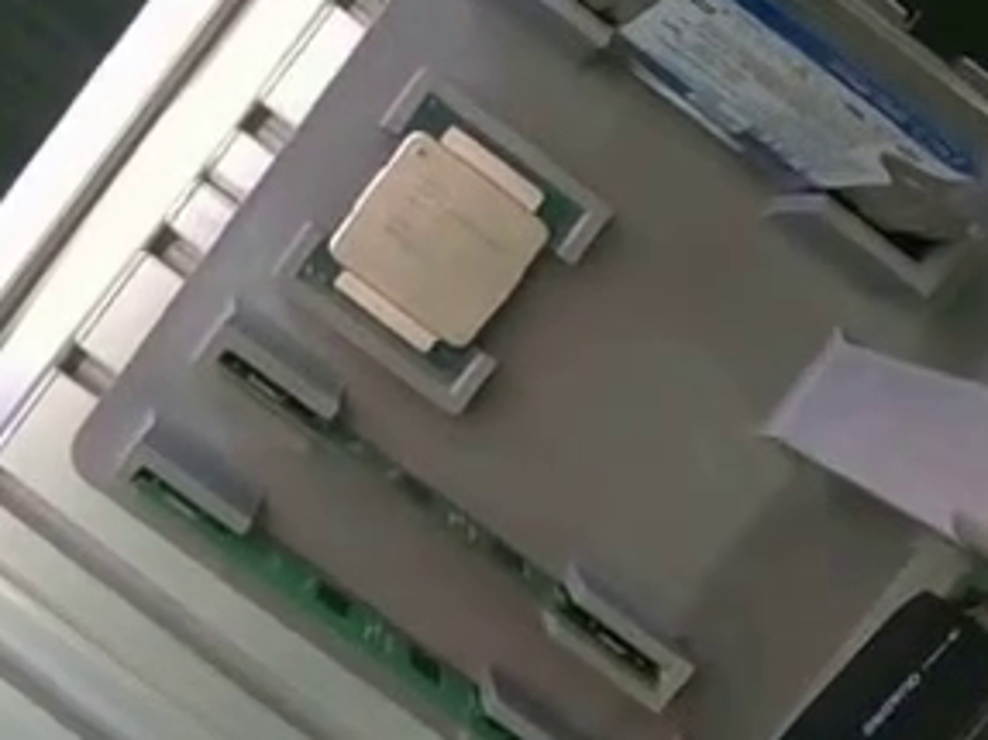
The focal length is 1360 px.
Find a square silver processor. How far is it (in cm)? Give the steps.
Pixel: (438, 228)
Endpoints: (375, 322), (500, 161)
Size in pixels = √((500 - 375)² + (322 - 161)²) = 204 px
True size ≈ 5.0 cm
Depth = focal length × true size / size in pixels = 1360 × 5.0 / 204 = 33.3 cm
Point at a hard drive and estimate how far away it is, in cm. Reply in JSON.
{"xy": [796, 74], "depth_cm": 24.6}
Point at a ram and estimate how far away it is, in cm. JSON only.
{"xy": [366, 617], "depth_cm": 35.0}
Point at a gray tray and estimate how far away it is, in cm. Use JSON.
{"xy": [741, 328], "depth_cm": 34.6}
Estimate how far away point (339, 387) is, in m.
0.35
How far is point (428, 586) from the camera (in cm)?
35.7
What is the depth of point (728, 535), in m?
0.35
